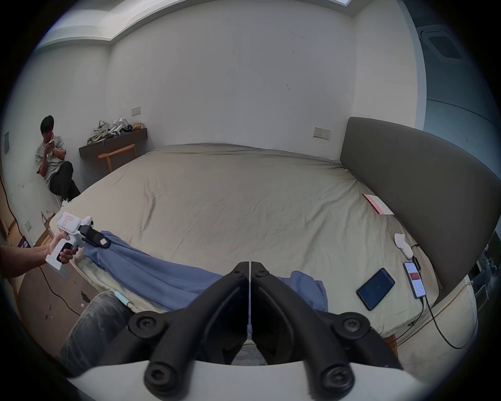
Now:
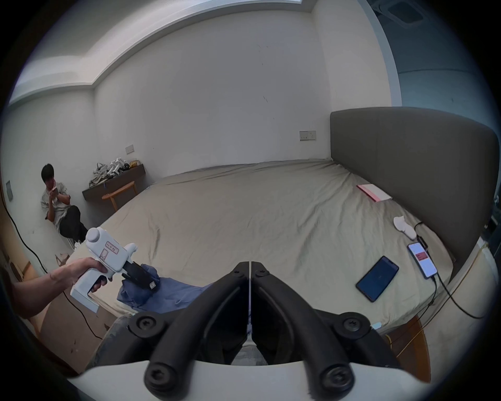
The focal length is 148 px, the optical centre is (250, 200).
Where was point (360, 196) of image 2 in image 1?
[365, 205]
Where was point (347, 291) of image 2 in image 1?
[349, 295]
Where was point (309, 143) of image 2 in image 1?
[321, 141]
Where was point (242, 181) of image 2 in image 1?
[249, 164]
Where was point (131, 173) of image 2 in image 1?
[133, 135]
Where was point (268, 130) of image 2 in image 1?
[283, 119]
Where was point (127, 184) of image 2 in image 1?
[127, 146]
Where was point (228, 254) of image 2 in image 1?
[231, 238]
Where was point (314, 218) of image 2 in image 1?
[321, 216]
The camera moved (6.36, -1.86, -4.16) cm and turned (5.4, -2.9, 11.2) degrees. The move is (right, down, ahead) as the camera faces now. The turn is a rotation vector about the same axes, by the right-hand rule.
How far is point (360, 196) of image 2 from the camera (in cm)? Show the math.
Match in image 1: (365, 205)
Lens distortion: too large to triangulate
Estimated depth ≈ 65.3 cm
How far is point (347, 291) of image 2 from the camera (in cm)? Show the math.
Match in image 1: (349, 295)
Lens distortion: too large to triangulate
Estimated depth ≈ 27.8 cm
